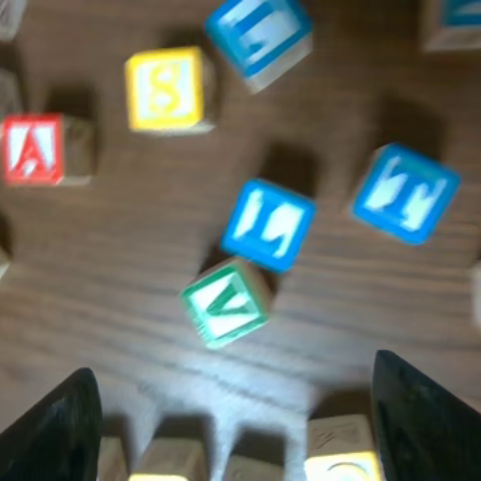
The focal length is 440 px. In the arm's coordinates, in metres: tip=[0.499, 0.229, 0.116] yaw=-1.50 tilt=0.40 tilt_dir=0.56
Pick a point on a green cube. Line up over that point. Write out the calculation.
Green cube: at (229, 295)
Where the gripper would land: (265, 302)
Error right in the picture: about -0.015 m
Error up in the picture: about 0.003 m
Picture right, in the arm's axes = (cos(yaw), sin(yaw)) = (cos(-1.50), sin(-1.50)) = (0.071, -0.997)
Picture up, in the arm's axes = (-sin(yaw), cos(yaw)) = (0.997, 0.071)
Move = error right * picture right + error up * picture up = -0.015 * (0.071, -0.997) + 0.003 * (0.997, 0.071) = (0.002, 0.015) m
Goal = tip + move = (0.499, 0.229) + (0.002, 0.015) = (0.501, 0.244) m
Length of the move = sqrt(0.002^2 + 0.015^2) = 0.015 m
Lined up before the move (within 0.02 m)? 0.015 < 0.02, so yes
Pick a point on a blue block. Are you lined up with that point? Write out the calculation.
Blue block: at (273, 214)
Where the gripper would land: (265, 302)
Error right in the picture: about 0.004 m
Error up in the picture: about 0.039 m
Picture right, in the arm's axes = (cos(yaw), sin(yaw)) = (cos(-1.50), sin(-1.50)) = (0.071, -0.997)
Picture up, in the arm's axes = (-sin(yaw), cos(yaw)) = (0.997, 0.071)
Move = error right * picture right + error up * picture up = 0.004 * (0.071, -0.997) + 0.039 * (0.997, 0.071) = (0.039, -0.001) m
Goal = tip + move = (0.499, 0.229) + (0.039, -0.001) = (0.538, 0.228) m
Length of the move = sqrt(0.039^2 + (-0.001)^2) = 0.039 m
Lined up (within 0.02 m)? 0.039 >= 0.02, so no
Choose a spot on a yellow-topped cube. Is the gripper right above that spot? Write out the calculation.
Yellow-topped cube: at (169, 72)
Where the gripper would land: (265, 302)
Error right in the picture: about -0.039 m
Error up in the picture: about 0.096 m
Picture right, in the arm's axes = (cos(yaw), sin(yaw)) = (cos(-1.50), sin(-1.50)) = (0.071, -0.997)
Picture up, in the arm's axes = (-sin(yaw), cos(yaw)) = (0.997, 0.071)
Move = error right * picture right + error up * picture up = -0.039 * (0.071, -0.997) + 0.096 * (0.997, 0.071) = (0.093, 0.046) m
Goal = tip + move = (0.499, 0.229) + (0.093, 0.046) = (0.592, 0.275) m
Length of the move = sqrt(0.093^2 + 0.046^2) = 0.104 m
Lined up (within 0.02 m)? 0.104 >= 0.02, so no
